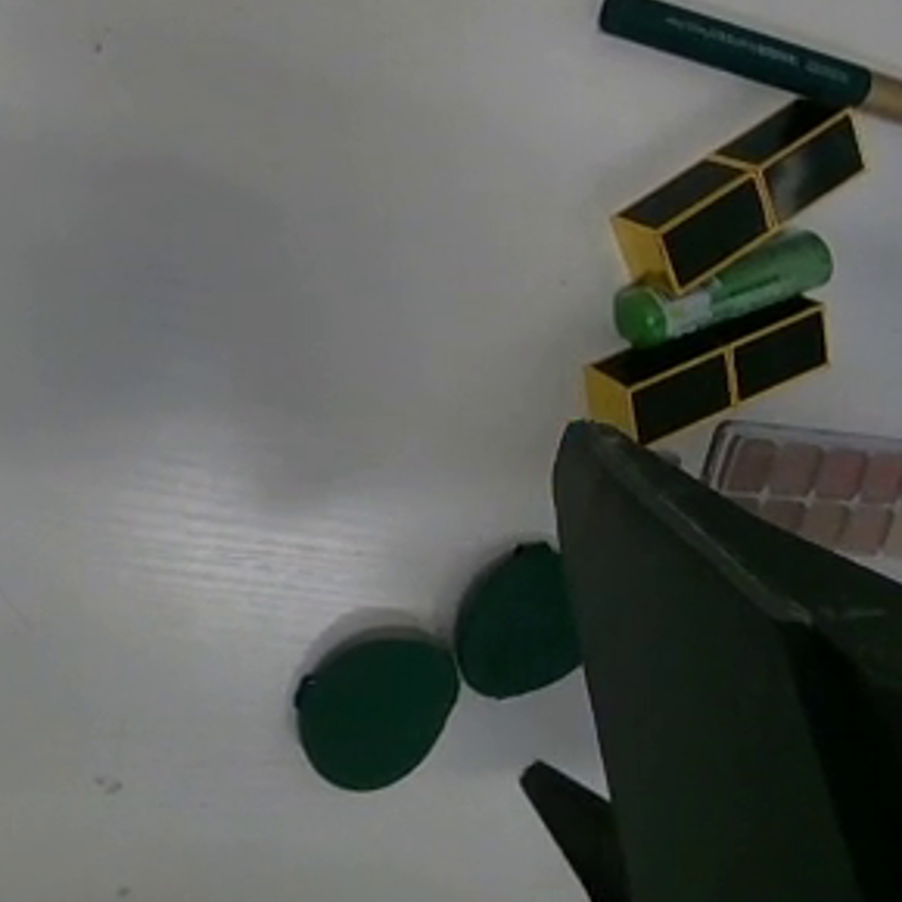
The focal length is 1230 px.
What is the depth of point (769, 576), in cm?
9.6
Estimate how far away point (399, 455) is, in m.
0.36
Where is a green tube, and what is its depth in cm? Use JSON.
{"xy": [791, 262], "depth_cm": 37.0}
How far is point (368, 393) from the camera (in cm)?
35.1
